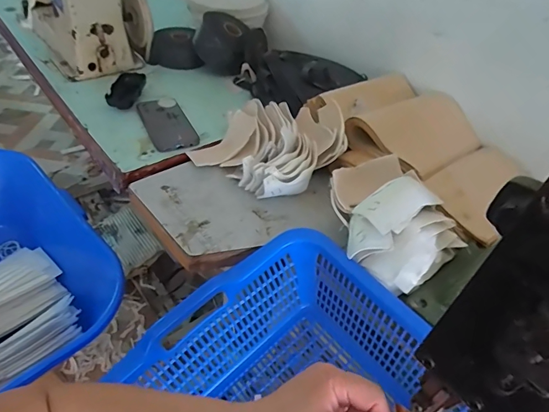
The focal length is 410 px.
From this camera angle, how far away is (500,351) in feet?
0.595

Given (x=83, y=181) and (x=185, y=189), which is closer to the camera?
(x=185, y=189)

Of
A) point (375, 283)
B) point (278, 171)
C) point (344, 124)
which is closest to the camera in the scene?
point (375, 283)

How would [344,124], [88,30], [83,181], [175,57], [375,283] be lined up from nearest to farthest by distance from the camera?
[375,283] < [344,124] < [88,30] < [175,57] < [83,181]

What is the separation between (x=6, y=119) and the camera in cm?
182.2

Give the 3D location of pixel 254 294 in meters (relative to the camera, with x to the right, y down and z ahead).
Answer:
(-0.028, 0.125, 0.572)

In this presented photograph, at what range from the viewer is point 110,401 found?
0.337m

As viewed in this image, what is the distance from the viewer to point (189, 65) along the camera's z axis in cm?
90.9

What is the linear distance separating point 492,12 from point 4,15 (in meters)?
1.103

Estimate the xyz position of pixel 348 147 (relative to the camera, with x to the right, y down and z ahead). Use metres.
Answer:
(0.124, -0.098, 0.683)

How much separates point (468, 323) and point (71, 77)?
84.1 centimetres

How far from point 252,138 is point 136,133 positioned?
0.206m

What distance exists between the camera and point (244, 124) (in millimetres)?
687

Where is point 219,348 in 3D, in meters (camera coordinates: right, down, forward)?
(-0.079, 0.205, 0.583)

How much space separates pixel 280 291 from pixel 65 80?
0.606 m

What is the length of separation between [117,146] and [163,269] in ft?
2.380

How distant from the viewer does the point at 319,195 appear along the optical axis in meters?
0.668

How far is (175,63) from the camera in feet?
2.978

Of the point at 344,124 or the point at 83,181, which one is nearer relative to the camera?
the point at 344,124

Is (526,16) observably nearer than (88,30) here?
Yes

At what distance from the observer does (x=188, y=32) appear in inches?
36.19

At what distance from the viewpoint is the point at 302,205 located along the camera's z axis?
0.640m

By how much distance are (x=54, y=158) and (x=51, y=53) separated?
37.63 inches
